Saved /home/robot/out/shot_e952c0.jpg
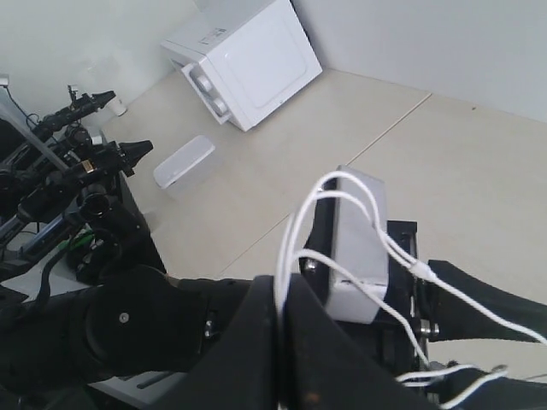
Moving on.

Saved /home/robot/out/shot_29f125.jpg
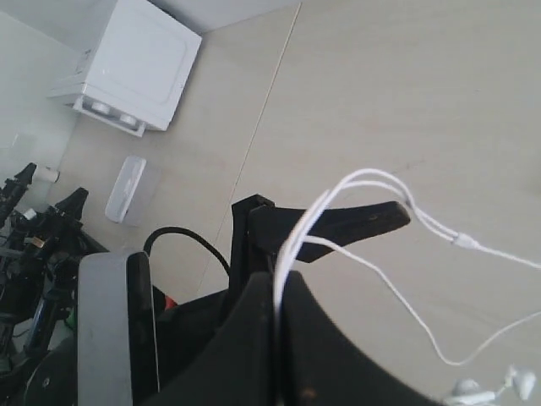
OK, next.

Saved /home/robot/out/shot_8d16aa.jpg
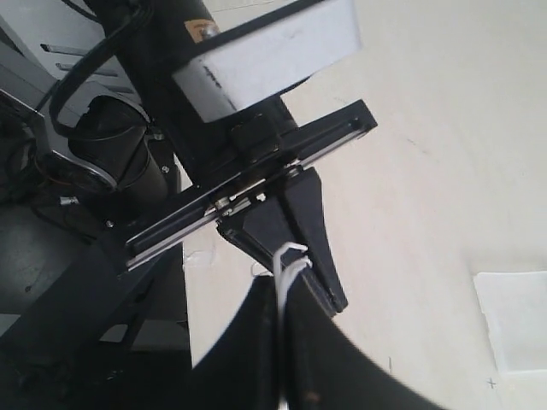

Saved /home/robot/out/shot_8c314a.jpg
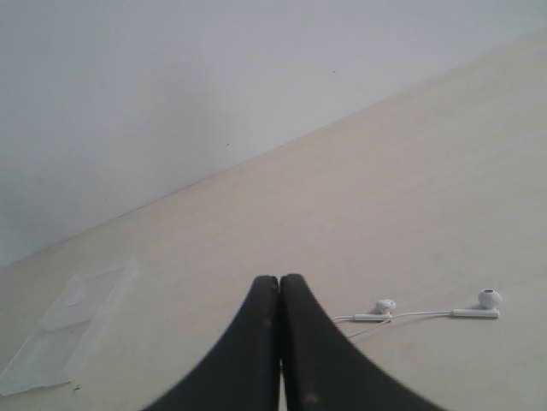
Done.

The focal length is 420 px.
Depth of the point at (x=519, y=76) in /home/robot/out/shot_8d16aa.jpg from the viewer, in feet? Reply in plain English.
That's 2.2 feet.
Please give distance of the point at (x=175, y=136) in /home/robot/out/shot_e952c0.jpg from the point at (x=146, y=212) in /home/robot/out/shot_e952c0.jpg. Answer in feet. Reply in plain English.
approx 1.3 feet
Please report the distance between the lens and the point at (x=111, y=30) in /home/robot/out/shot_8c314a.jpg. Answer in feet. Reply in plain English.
That's 2.0 feet.
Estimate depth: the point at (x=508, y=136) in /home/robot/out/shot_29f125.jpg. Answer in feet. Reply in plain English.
About 1.6 feet.
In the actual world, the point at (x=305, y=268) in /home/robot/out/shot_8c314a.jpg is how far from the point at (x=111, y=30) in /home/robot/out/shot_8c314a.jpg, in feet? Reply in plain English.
About 1.4 feet apart.
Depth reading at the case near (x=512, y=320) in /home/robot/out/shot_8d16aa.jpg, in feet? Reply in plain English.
Close to 1.6 feet.
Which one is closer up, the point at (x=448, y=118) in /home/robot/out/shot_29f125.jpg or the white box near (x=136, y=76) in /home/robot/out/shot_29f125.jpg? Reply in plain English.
That's the point at (x=448, y=118) in /home/robot/out/shot_29f125.jpg.
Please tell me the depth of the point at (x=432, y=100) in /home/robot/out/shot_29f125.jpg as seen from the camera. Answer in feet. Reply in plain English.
It's 1.9 feet away.
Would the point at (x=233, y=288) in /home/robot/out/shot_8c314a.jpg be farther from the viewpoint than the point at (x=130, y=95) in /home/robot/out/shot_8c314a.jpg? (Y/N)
N
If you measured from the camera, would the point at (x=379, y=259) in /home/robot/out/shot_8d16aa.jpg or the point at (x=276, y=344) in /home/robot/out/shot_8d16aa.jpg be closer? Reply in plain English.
The point at (x=276, y=344) in /home/robot/out/shot_8d16aa.jpg is in front.
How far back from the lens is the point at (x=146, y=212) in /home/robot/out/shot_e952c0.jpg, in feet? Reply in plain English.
The depth is 3.9 feet.
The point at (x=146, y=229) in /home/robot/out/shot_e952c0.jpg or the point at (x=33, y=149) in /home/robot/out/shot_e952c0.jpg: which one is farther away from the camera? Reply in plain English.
Farther: the point at (x=33, y=149) in /home/robot/out/shot_e952c0.jpg
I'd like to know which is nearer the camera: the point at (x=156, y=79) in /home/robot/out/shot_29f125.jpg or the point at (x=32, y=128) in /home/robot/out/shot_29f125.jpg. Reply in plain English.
It's the point at (x=156, y=79) in /home/robot/out/shot_29f125.jpg.
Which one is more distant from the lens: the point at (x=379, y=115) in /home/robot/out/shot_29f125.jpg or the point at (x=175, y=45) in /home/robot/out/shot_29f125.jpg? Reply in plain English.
Farther: the point at (x=175, y=45) in /home/robot/out/shot_29f125.jpg
